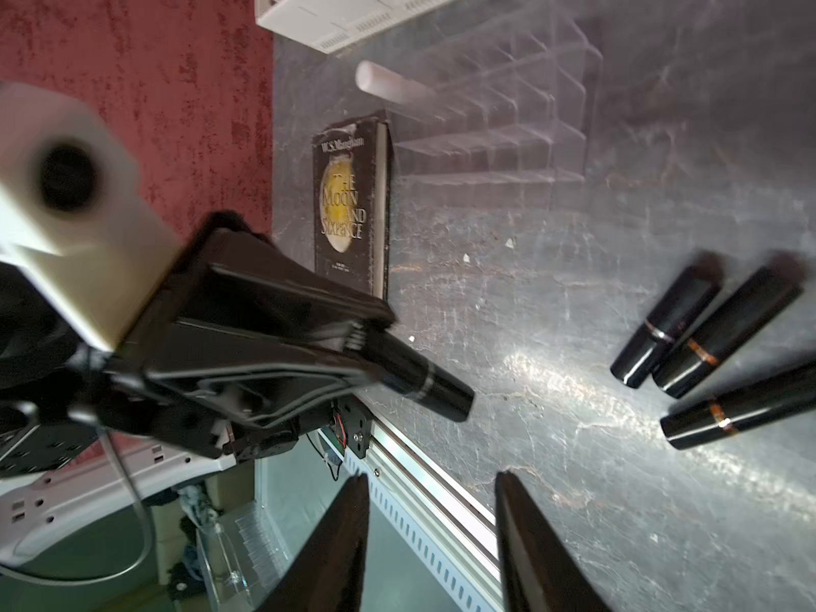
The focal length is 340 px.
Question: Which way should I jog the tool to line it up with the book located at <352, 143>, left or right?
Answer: left

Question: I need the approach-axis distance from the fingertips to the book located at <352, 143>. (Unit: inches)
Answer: 14.4 in

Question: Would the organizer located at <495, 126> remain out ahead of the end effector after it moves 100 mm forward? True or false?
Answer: true

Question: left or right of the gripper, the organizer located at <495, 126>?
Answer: right

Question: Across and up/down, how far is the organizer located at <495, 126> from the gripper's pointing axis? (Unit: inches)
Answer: right: 2.1 in / up: 3.2 in

